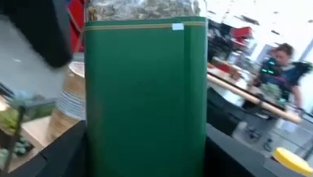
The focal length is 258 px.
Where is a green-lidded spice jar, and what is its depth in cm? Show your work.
Location: (147, 87)
Edges: (86, 87), (207, 87)
Size in pixels = 207 - 86 = 121 px
True size ≈ 4.0 cm
Depth = focal length * true size / size in pixels = 258 * 4.0 / 121 = 8.5 cm
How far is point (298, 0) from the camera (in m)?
3.40
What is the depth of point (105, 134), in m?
0.09
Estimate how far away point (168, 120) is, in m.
0.08
